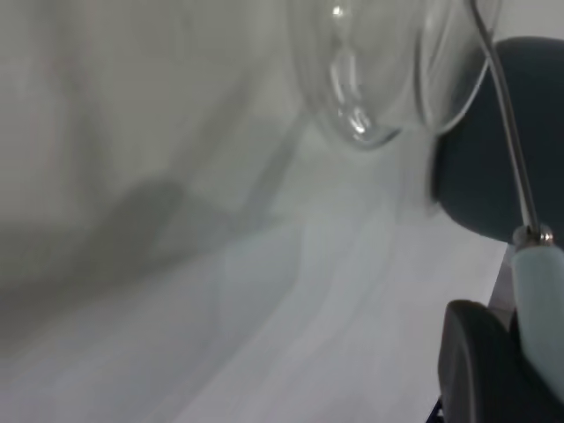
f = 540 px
Q1. Tell me how far it is between point [169, 329] and point [285, 338]. (in cm) No need to be exact. Spell it out.
A1. Six centimetres

Q2. What's the length of the vector from point [404, 140] to point [524, 63] in cm? No need to be exact. Spell it out.
A2. Seven centimetres

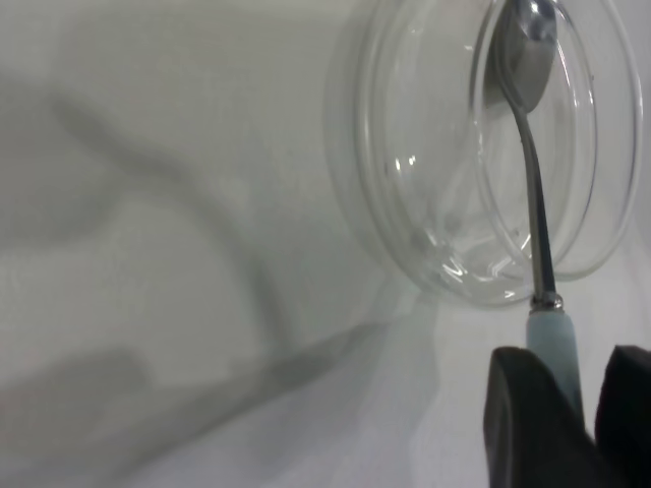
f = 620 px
Q3. Tell me how far it is between the lid at [407, 203] and point [221, 43]. (in cm) No need to be exact. Spell it out.
A3. Six centimetres

Q4. What's the length of the vector from point [296, 402] to point [382, 31] in cm? No need to be exact. Spell it out.
A4. Nine centimetres

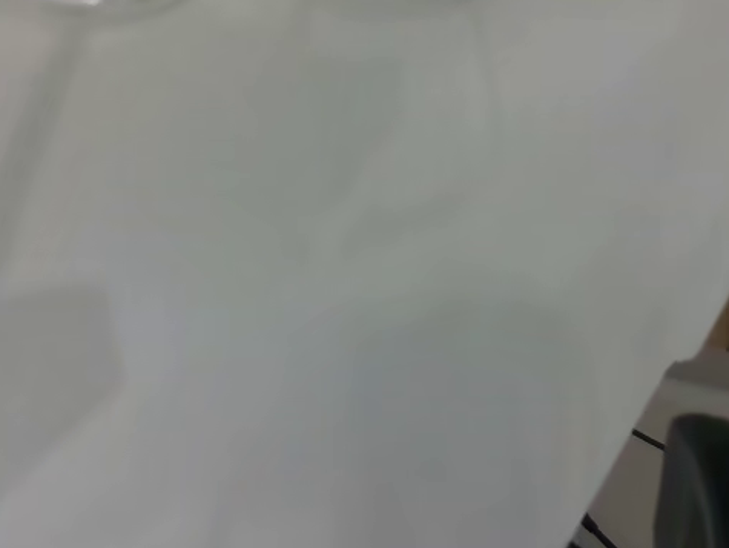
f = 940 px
Q5. Tell me how far it is between point [416, 100] and point [114, 378]. (in cm) No need to be exact. Spell it out.
A5. Twelve centimetres

Q6. What's the length of the vector from point [557, 343] to point [169, 89] in cm? No need to be exact. Spell it out.
A6. Twenty-two centimetres

